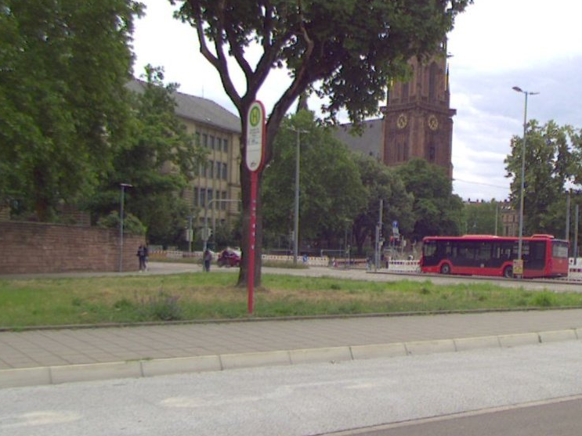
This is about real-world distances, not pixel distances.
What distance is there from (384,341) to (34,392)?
4.99 m

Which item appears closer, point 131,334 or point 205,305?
point 131,334

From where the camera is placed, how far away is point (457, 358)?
10871 mm

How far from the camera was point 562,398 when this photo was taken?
331 inches

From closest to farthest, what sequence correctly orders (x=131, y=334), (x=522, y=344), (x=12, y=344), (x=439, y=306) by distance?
1. (x=12, y=344)
2. (x=131, y=334)
3. (x=522, y=344)
4. (x=439, y=306)

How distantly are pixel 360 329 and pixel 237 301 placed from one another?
3.42 m

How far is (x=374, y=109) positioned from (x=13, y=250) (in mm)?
21673

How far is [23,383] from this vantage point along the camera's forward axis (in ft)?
27.7

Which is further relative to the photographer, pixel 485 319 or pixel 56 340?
pixel 485 319

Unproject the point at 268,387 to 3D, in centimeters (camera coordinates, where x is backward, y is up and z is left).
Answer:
(-855, -180, 23)

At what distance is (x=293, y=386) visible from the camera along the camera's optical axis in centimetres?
875

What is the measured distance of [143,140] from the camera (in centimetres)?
5687

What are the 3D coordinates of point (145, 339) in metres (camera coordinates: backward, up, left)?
(-10.77, -1.59, 1.93)

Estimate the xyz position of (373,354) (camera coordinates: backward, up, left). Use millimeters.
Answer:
(-10857, -1871, -1176)

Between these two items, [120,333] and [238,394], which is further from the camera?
[120,333]

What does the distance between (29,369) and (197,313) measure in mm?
4670

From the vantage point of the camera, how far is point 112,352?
9619 mm

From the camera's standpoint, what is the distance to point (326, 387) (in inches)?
342

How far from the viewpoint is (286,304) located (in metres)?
15.1

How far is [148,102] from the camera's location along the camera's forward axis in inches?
2408

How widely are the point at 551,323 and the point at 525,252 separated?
137 feet

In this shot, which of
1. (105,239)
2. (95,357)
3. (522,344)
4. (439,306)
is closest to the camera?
(95,357)

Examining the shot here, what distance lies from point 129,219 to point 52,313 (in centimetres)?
3622
